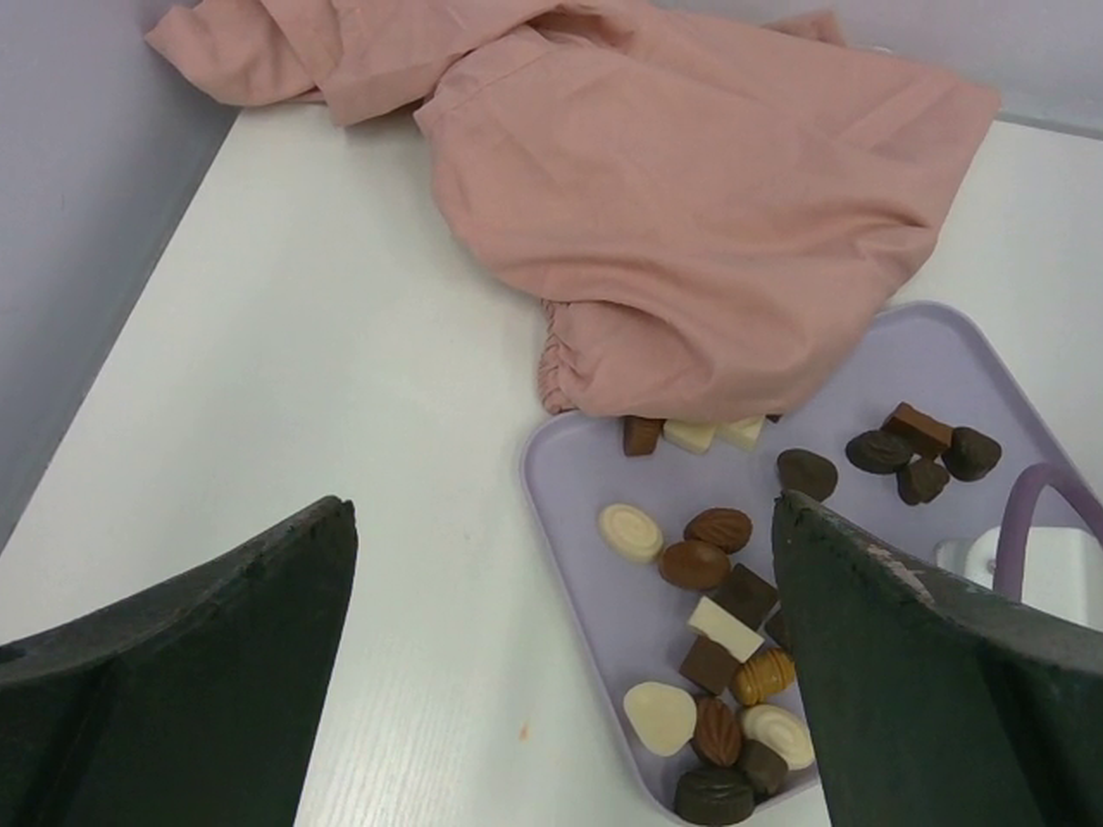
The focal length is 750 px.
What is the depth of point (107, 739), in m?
0.068
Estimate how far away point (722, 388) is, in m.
0.384
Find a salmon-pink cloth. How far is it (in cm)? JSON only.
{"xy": [698, 167], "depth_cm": 46.1}
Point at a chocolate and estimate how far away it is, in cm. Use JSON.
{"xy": [714, 791], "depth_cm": 33.3}
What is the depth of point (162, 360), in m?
0.434
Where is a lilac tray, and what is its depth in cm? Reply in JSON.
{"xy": [922, 362], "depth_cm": 46.6}
